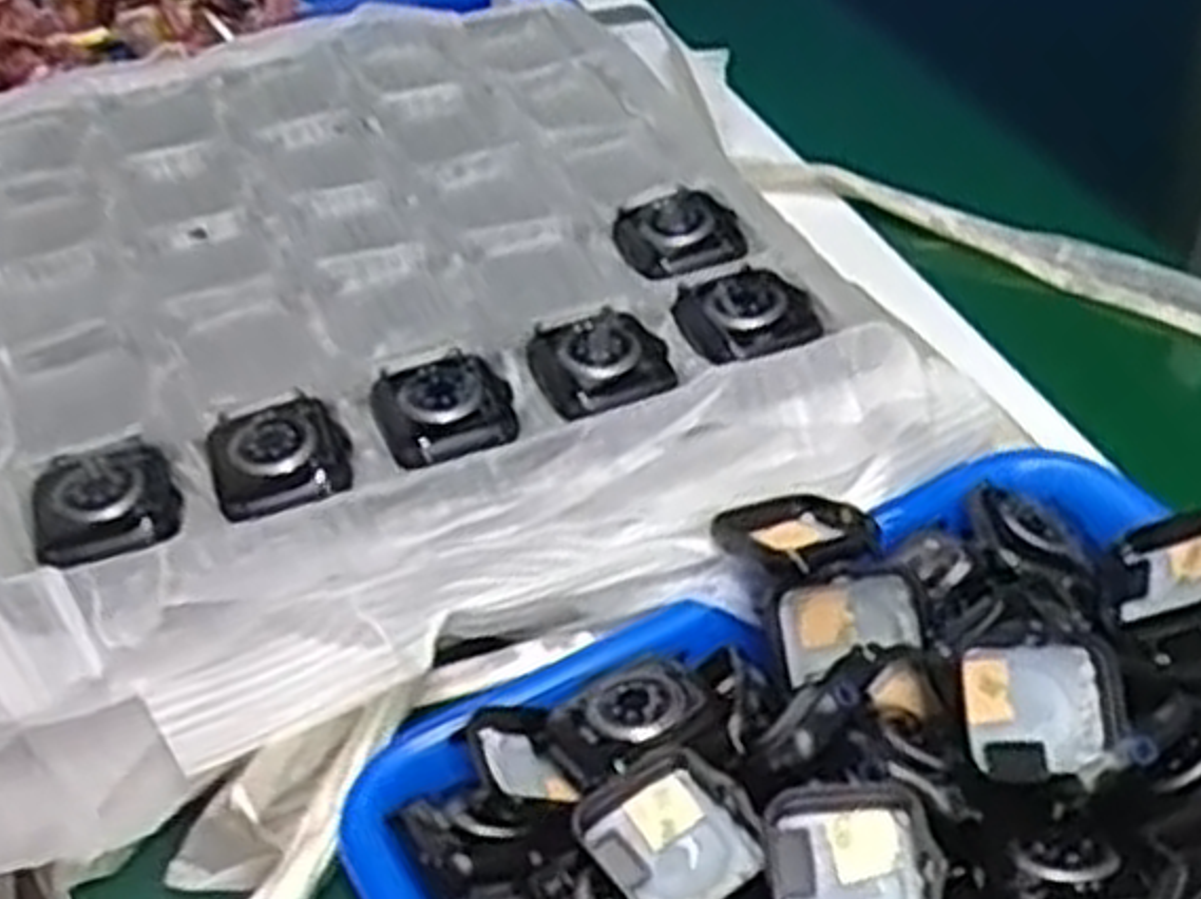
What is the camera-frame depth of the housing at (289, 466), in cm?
45.7
